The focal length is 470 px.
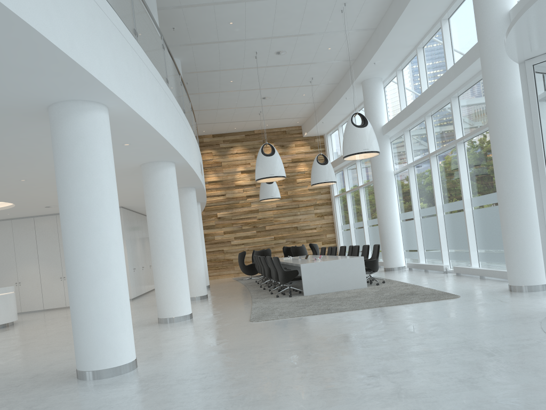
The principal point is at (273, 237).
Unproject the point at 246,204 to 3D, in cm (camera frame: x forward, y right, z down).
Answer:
(2202, -123, -156)

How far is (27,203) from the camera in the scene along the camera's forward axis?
41.1 ft

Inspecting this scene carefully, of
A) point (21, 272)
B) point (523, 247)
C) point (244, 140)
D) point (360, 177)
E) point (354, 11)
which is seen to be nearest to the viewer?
point (523, 247)

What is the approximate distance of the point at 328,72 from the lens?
15664 mm

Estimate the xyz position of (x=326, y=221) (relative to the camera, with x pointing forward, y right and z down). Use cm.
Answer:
(2233, 251, -75)

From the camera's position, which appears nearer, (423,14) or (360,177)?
(423,14)

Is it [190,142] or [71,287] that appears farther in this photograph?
[190,142]

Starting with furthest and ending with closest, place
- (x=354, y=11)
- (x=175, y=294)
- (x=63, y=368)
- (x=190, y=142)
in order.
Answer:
(x=354, y=11)
(x=190, y=142)
(x=175, y=294)
(x=63, y=368)

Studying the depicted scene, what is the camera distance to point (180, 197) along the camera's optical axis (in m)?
12.9

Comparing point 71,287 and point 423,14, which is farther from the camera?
point 423,14

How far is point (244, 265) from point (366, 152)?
908cm

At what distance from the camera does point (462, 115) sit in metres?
11.1

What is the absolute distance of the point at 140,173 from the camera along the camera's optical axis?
33.1ft

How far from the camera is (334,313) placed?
7890 mm

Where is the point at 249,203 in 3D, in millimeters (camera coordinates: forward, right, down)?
(22038, -1106, -1614)

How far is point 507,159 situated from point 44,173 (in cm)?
828

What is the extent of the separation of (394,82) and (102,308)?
12.7m

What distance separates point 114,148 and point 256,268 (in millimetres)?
10852

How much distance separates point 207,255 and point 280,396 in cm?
1822

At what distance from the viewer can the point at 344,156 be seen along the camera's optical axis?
36.5 ft

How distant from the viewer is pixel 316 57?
1423 cm

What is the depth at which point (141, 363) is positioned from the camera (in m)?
5.77

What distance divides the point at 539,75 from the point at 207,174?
17.4m
